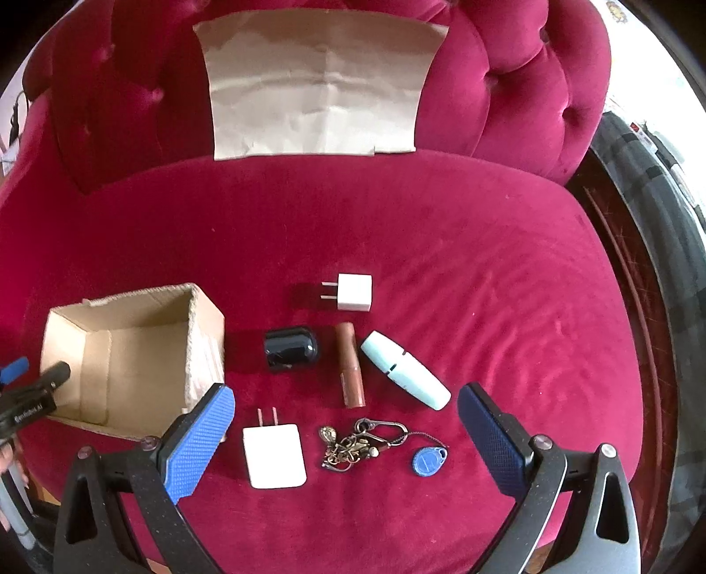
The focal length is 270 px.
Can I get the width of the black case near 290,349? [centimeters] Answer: 3.0 cm
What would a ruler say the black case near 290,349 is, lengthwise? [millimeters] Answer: 42 mm
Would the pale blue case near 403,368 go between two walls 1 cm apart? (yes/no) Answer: No
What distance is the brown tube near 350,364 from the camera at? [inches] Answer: 8.7 in
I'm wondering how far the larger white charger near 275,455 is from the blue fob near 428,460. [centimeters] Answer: 12.7 cm
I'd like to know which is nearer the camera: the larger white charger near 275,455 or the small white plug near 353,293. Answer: The larger white charger
